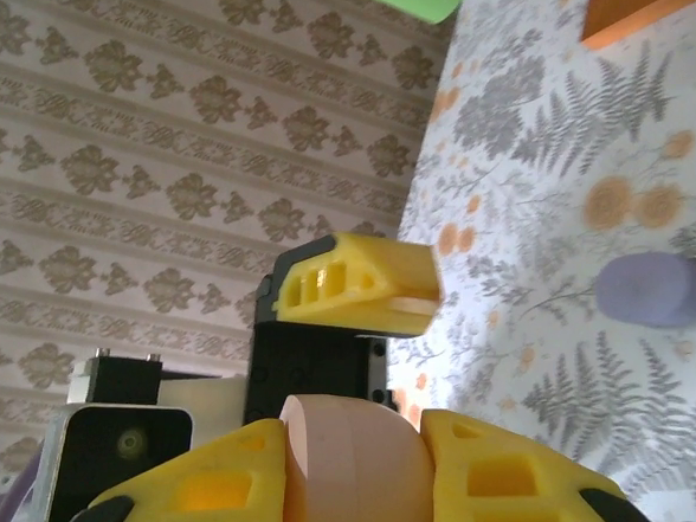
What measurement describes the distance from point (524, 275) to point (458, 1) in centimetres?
23.8

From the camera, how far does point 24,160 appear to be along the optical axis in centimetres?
60.2

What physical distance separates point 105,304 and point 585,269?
613 mm

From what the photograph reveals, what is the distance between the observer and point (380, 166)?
0.737m

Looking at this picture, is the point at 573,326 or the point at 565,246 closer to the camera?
the point at 573,326

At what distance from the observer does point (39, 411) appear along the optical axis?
653 millimetres

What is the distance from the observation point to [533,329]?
14.59 inches

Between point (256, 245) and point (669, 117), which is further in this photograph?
point (256, 245)

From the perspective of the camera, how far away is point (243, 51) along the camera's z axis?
65.6 centimetres

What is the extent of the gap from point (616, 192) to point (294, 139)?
47.7 cm

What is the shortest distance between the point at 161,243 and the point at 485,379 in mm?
485

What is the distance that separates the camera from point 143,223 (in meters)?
0.654

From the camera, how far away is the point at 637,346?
0.927 feet

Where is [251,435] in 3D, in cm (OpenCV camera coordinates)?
(-1.7, 3.1, 8.1)

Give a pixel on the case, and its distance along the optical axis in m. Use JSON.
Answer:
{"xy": [350, 477], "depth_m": 0.068}

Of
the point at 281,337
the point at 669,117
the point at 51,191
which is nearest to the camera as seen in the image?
the point at 281,337

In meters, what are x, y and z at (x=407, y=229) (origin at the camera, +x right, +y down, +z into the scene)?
(0.083, -0.044, 0.643)

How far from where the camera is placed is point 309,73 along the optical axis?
2.252 feet
